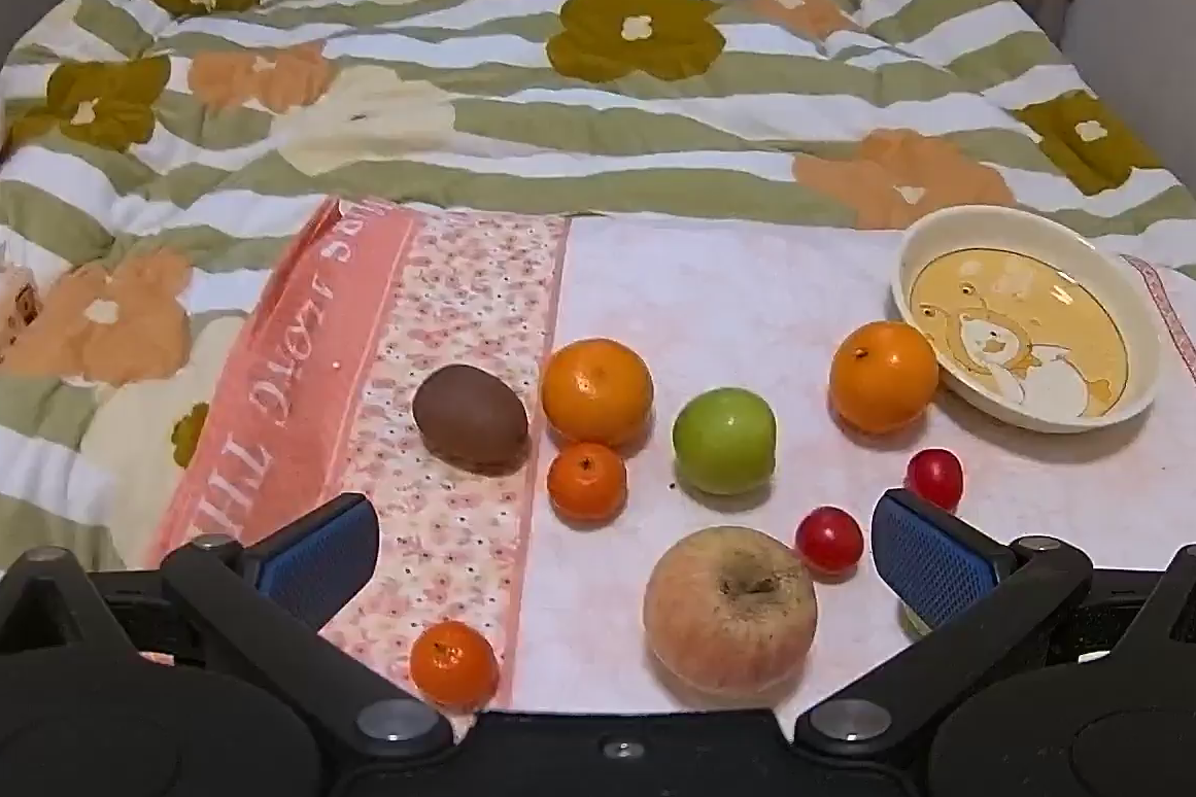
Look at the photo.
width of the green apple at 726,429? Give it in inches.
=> About 2.0 inches across.
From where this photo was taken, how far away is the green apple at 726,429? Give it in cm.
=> Close to 36.2 centimetres.
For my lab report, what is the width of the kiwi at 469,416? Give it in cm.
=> Roughly 6.5 centimetres.
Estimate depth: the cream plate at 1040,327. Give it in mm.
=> Somewhere near 465 millimetres.
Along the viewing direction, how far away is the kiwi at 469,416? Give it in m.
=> It's about 0.385 metres away.
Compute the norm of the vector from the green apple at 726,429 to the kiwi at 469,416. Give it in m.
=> It's about 0.130 metres.
